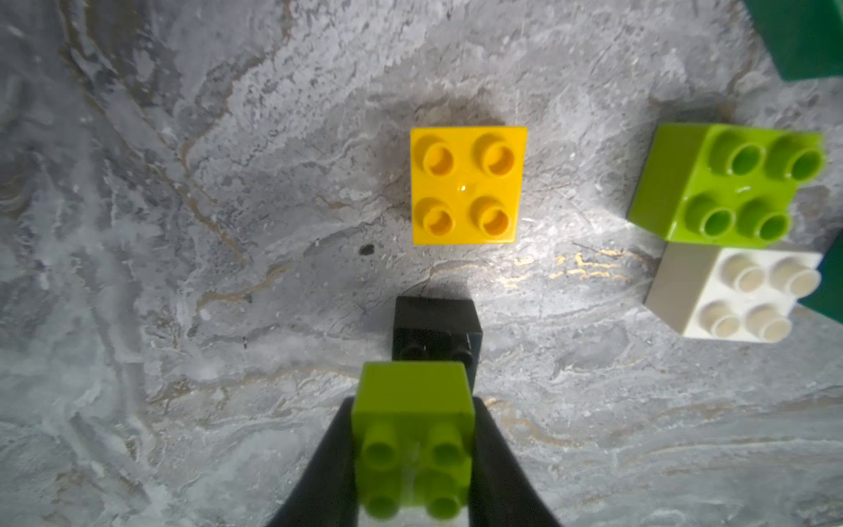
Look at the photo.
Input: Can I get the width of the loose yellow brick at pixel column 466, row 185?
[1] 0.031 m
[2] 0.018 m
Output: 1
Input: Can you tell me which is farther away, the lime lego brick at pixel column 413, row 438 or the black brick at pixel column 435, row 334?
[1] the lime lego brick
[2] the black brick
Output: 2
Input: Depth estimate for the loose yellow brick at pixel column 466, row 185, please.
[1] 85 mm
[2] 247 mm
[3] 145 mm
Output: 1
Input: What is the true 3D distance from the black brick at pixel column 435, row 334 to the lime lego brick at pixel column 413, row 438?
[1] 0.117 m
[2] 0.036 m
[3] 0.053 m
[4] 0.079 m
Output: 2
